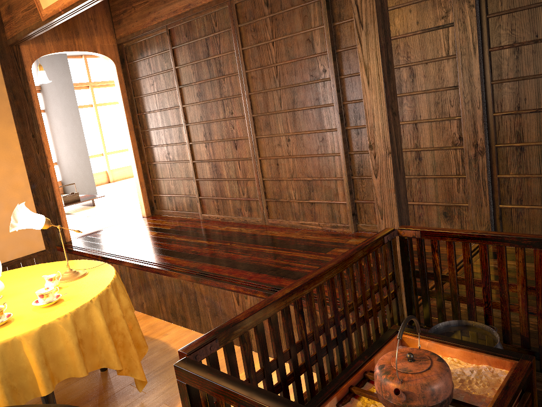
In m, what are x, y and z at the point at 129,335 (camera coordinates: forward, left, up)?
(2.62, 0.78, -0.73)

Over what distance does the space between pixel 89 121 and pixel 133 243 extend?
413 inches

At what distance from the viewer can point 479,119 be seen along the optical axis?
9.37 feet

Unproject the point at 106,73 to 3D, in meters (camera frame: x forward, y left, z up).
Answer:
(14.18, 4.99, 3.95)

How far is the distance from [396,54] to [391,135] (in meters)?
1.40

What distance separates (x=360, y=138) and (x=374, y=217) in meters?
0.62

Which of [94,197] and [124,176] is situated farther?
[124,176]

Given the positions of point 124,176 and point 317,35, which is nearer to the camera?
point 317,35

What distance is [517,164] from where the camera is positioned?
2843mm

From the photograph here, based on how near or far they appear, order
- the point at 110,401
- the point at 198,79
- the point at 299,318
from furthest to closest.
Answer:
1. the point at 198,79
2. the point at 110,401
3. the point at 299,318

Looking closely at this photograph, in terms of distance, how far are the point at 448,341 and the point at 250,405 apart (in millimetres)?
737

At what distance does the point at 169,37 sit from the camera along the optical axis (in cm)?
462

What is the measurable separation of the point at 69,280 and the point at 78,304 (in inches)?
17.2

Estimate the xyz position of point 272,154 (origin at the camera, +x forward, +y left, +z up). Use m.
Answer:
(4.11, -0.02, 0.43)

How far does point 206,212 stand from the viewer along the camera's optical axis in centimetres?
496

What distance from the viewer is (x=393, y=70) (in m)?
2.02

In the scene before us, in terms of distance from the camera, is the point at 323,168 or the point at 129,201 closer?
the point at 323,168

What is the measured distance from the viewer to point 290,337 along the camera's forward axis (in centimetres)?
152

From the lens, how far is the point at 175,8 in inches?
175

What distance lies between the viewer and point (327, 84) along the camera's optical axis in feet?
11.6

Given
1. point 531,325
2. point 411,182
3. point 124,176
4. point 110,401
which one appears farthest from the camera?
point 124,176

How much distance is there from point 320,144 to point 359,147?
13.4 inches

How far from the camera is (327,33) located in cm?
342
